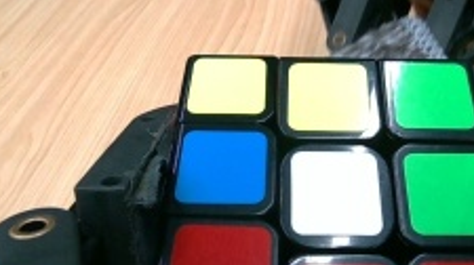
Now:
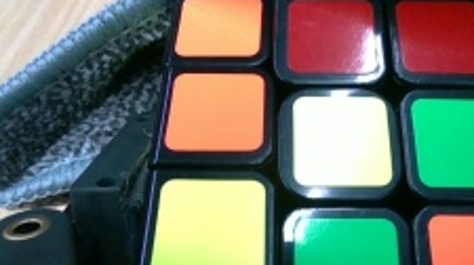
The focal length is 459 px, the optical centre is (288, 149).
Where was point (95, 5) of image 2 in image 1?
[100, 77]
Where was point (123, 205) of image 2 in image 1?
on the gripper
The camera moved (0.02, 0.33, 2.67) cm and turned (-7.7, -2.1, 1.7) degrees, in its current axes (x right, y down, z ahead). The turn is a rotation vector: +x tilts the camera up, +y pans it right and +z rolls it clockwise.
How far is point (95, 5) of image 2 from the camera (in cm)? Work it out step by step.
Match in image 1: (100, 77)
Lens distortion: small
Corrected for the turn = (100, 77) rotated by (7.7, 2.1, -1.7) degrees = (111, 19)
Shift in x = 111 - 95 = 16 px
Pixels from centre = 111 - 288 = -177 px
Depth = (focal length * move right - pixels from centre * move ahead) / shift = (459 * 0.02 - (-177) * 2.67) / 16 = (9.18 - (-472.59)) / 16 = 481.77 / 16 = 30.1 cm
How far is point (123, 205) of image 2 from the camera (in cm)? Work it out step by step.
Match in image 1: it moves with the camera, so can't triangulate
Depth ≈ 7.4 cm
